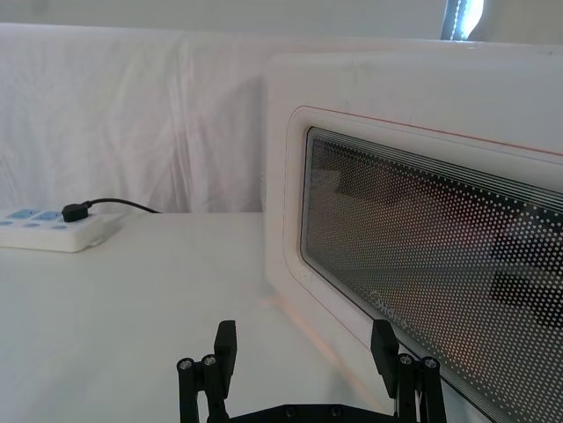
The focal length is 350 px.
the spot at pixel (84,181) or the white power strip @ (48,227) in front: the white power strip @ (48,227)
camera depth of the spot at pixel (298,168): 31.9 cm
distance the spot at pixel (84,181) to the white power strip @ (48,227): 20.2 cm
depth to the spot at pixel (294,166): 32.4 cm
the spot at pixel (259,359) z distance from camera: 30.4 cm
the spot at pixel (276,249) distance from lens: 37.3 cm
